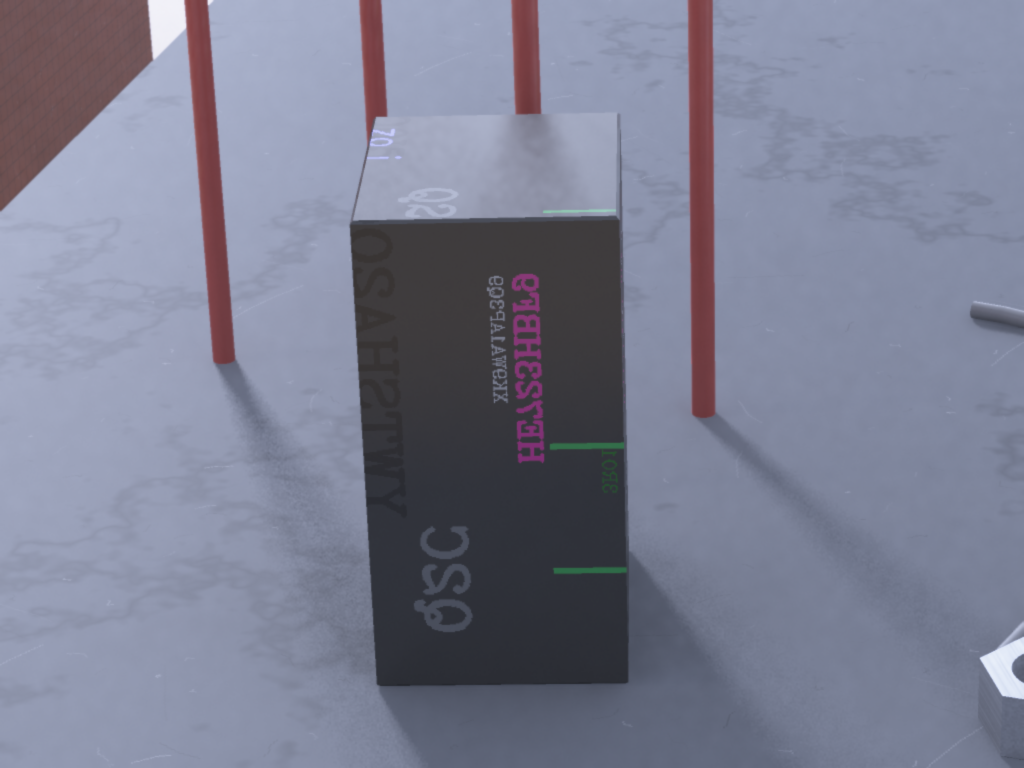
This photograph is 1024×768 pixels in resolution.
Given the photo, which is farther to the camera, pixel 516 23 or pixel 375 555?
pixel 516 23

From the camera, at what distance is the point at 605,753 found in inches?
29.56

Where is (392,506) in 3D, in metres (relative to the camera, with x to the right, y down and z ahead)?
(-0.030, 0.030, 0.762)

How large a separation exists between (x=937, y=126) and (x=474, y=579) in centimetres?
43.8

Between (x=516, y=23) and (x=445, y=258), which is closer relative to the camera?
(x=445, y=258)

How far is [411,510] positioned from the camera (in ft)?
2.500

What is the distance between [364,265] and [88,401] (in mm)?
236

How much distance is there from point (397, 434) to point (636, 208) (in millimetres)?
344

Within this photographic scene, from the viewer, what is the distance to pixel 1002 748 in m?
0.742

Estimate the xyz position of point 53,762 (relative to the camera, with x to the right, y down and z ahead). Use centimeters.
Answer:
(-11.2, 9.3, 75.6)

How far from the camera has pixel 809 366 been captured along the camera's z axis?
954mm

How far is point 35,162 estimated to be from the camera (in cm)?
222.3

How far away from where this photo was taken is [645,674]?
0.785 metres

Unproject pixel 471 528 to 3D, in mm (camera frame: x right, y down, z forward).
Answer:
(-10, 36, 763)

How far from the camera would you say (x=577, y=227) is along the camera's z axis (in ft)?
2.392

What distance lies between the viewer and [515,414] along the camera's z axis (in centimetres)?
75.0

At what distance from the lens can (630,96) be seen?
1190 mm

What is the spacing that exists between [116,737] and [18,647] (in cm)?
5.7

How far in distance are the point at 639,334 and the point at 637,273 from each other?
0.166ft
